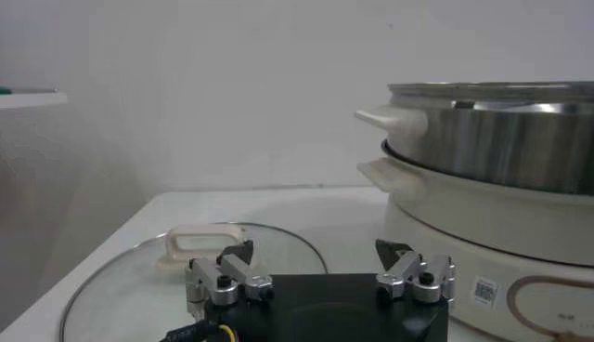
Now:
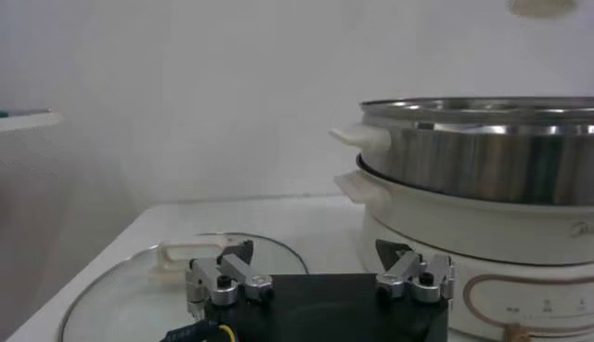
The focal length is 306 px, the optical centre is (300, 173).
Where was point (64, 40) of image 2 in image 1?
[71, 18]
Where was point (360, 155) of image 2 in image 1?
[386, 141]
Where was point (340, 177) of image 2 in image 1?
[365, 165]
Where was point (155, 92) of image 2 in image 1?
[164, 74]
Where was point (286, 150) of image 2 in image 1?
[300, 138]
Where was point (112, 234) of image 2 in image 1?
[119, 222]
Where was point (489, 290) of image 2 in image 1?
[538, 293]
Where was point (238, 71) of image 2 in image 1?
[251, 53]
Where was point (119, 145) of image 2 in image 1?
[126, 130]
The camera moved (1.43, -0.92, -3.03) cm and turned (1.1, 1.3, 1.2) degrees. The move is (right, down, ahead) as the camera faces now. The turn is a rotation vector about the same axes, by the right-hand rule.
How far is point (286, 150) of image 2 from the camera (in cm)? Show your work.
Same point in image 1: (300, 138)
Lens distortion: small
Without the rotation = (300, 138) rotated by (-1.1, -1.3, -1.2) degrees = (292, 144)
Parallax in x = 292 - 286 = 6 px, too small to triangulate
Depth: about 66.2 cm
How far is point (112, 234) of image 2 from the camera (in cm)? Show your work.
Same point in image 1: (119, 222)
Lens distortion: small
Without the rotation = (119, 222) rotated by (-1.1, -1.3, -1.2) degrees = (110, 233)
Parallax in x = 110 - 112 = -2 px, too small to triangulate
Depth: about 68.3 cm
